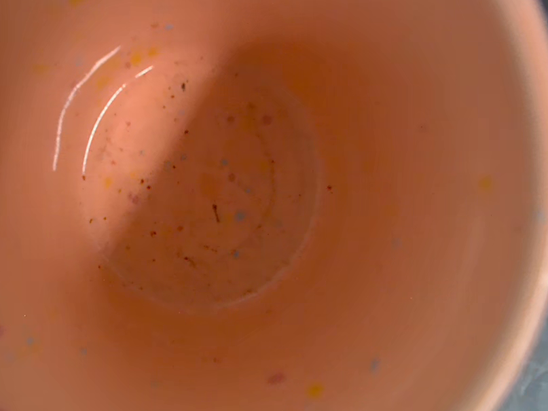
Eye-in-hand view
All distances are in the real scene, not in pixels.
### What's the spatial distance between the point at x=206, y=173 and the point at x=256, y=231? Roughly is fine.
Around 20 millimetres.

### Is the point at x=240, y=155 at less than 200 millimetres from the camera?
Yes.

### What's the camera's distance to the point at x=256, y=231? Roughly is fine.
Around 122 millimetres.

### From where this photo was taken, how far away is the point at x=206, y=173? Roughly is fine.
Around 121 millimetres.

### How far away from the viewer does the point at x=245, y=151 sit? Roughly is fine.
Around 121 millimetres.

